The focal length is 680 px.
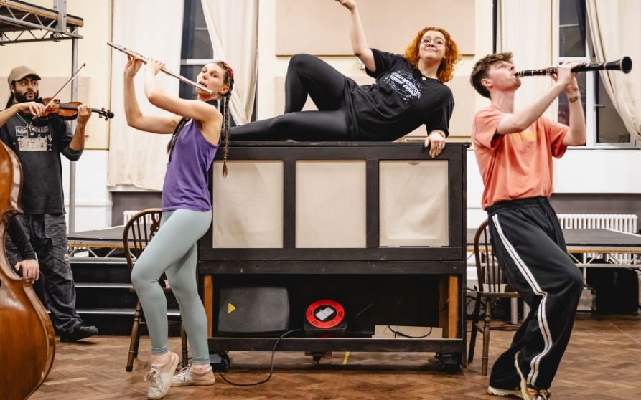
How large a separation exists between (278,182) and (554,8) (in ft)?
16.4

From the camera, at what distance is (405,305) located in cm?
349

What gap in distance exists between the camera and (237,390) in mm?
2916

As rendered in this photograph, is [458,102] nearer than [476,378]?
No

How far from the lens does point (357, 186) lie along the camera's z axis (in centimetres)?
324

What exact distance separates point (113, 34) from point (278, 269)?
16.8ft

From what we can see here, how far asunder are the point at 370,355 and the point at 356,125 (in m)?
1.29

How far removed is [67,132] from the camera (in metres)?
4.04

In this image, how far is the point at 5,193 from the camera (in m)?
1.96

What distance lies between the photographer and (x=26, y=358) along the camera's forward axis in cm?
183

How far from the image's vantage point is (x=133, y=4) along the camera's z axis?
290 inches

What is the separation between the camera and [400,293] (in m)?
3.50

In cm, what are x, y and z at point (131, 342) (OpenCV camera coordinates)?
(-93, 71, 339)

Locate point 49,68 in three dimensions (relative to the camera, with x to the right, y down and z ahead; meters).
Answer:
(-2.97, -1.44, 7.49)

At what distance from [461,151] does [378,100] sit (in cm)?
46

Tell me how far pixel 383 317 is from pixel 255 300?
67 centimetres

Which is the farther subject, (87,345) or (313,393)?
(87,345)

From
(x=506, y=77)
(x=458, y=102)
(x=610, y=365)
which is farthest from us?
(x=458, y=102)

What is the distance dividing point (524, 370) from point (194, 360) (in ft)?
4.55

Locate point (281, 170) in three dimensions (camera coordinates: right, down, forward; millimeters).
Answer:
(-188, -139, 3257)

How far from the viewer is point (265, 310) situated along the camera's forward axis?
3.30 metres

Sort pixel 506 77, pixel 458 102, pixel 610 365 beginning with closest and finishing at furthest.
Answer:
pixel 506 77, pixel 610 365, pixel 458 102
